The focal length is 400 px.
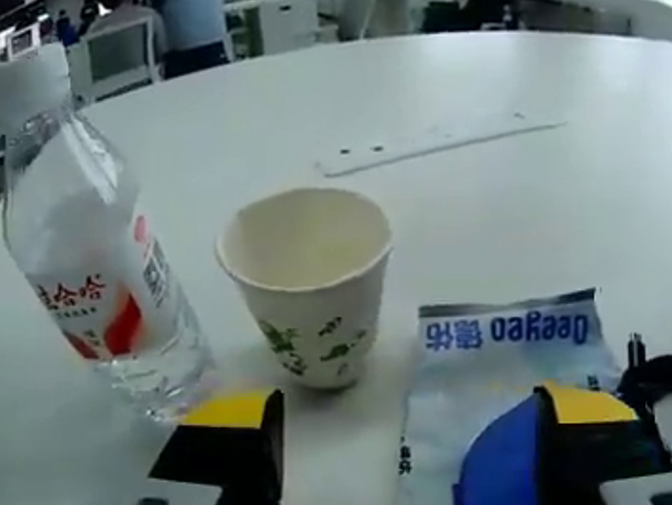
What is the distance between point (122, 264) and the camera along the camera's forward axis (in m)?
0.128

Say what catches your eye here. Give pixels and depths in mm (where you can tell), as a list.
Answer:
- white strip (414, 143): 399 mm
- round white table (604, 154): 353 mm
- paper cup (306, 278)
- clear water bottle (95, 268)

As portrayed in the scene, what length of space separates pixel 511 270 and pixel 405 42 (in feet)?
2.465

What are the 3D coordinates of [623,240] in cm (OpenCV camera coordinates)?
(21.8, -0.6, 25.0)

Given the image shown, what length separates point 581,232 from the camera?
0.263 m

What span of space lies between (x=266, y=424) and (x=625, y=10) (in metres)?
2.830

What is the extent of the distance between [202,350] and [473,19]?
2.596 meters

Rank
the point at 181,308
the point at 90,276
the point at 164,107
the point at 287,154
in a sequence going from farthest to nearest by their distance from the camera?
the point at 164,107 > the point at 287,154 > the point at 181,308 > the point at 90,276

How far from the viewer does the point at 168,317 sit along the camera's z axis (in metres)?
0.153

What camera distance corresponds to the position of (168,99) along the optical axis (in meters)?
0.636

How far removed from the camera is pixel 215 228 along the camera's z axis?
317 mm

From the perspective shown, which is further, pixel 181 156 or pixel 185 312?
pixel 181 156

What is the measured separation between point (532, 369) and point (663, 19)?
259.8 centimetres

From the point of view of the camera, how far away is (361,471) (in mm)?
161

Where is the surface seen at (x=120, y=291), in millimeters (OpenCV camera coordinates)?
(-78, 15, 130)

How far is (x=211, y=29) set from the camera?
2146 mm

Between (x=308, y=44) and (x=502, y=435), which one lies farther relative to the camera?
(x=308, y=44)

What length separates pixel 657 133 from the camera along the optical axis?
38.9 cm
